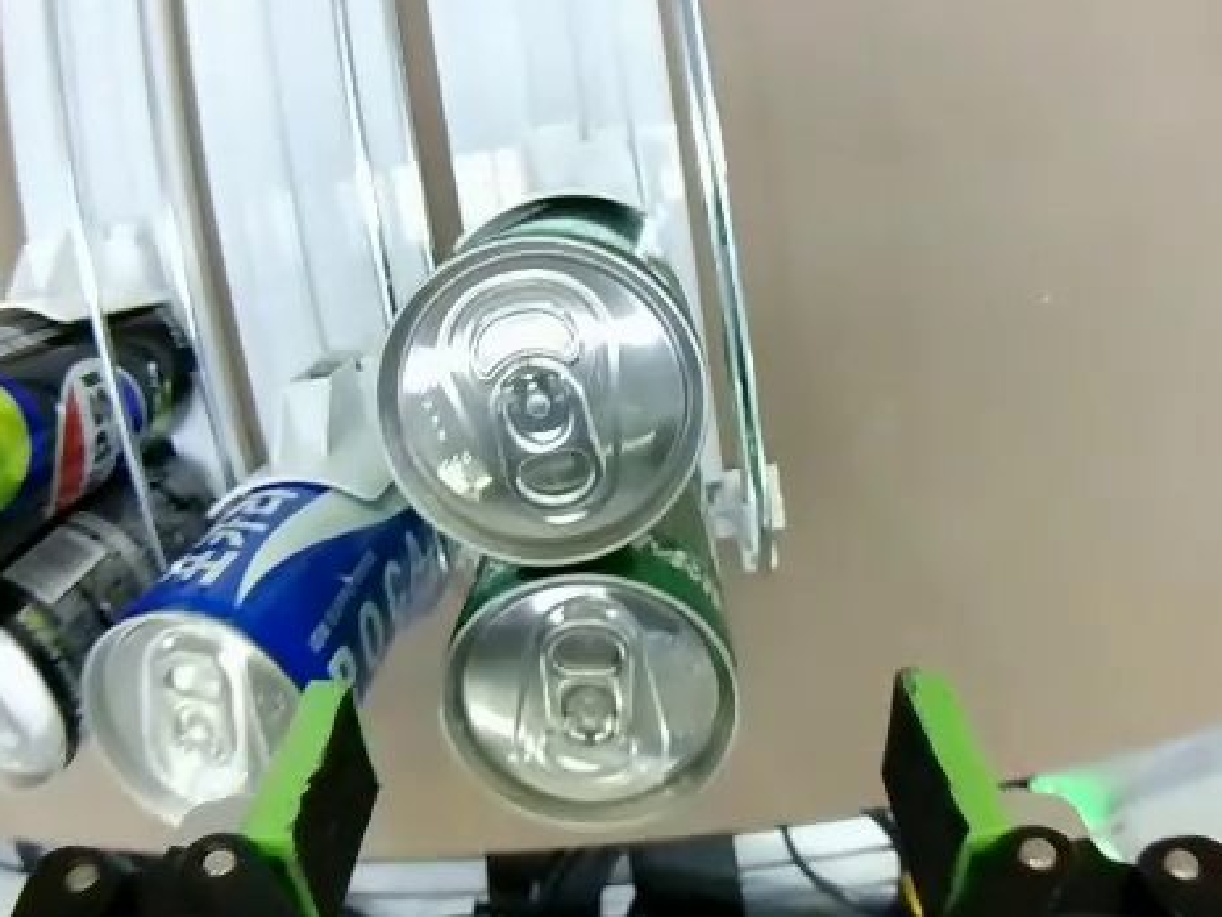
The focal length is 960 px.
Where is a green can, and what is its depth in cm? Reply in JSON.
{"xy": [591, 707], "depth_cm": 15.6}
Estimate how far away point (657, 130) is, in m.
0.265
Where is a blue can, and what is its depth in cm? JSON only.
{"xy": [306, 581], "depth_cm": 18.3}
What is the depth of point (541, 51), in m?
0.260
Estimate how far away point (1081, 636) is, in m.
0.314
